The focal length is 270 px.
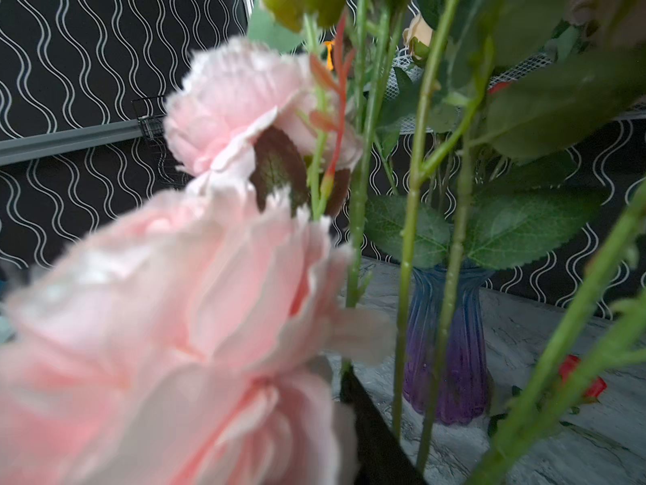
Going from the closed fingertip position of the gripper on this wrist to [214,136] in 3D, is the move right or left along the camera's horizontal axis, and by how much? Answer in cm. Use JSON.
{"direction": "left", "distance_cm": 2.3}

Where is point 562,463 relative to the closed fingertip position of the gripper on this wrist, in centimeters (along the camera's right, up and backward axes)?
(26.5, -17.3, -23.6)

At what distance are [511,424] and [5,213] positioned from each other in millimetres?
630

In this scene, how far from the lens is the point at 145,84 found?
0.493m

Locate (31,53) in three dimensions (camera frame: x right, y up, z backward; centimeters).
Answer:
(-44.9, 27.3, -36.0)

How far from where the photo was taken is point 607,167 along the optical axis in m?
0.452

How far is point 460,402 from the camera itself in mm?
342

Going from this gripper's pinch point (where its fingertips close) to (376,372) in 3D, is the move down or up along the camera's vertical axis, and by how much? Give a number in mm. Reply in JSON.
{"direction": "down", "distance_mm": 140}

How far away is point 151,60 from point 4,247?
40.3 cm

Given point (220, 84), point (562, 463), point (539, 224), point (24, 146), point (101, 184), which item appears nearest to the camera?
point (220, 84)

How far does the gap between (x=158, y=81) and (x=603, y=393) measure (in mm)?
848

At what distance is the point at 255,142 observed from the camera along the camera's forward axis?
3.23 inches

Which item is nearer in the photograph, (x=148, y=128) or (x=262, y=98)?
(x=262, y=98)

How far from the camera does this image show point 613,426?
36.0cm

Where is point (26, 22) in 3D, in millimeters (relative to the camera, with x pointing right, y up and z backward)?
(-446, 311, -349)

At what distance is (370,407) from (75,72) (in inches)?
24.59

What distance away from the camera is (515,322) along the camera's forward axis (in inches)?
19.90

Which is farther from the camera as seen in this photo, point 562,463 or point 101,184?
point 101,184

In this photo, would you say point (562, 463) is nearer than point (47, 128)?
Yes

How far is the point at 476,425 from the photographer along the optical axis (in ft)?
1.198

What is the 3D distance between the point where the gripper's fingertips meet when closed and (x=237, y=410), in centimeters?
4.5

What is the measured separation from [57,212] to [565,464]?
773mm

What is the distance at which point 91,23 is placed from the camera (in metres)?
0.410

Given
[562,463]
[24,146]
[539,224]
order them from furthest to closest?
1. [24,146]
2. [562,463]
3. [539,224]

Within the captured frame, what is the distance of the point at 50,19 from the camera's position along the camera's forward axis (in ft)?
1.209

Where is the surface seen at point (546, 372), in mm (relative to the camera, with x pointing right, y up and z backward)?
(68, -38, -94)

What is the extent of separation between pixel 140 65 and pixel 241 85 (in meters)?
0.585
